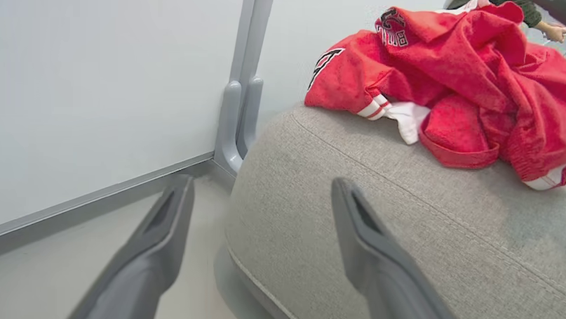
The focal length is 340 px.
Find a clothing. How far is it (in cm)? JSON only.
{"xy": [455, 88], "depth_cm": 32.5}
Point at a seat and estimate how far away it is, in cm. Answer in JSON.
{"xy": [470, 265], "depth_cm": 27.9}
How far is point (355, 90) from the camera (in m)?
0.354
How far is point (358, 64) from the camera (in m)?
0.356
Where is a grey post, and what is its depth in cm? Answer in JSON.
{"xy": [241, 102], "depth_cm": 72.3}
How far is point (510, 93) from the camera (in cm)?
31.1
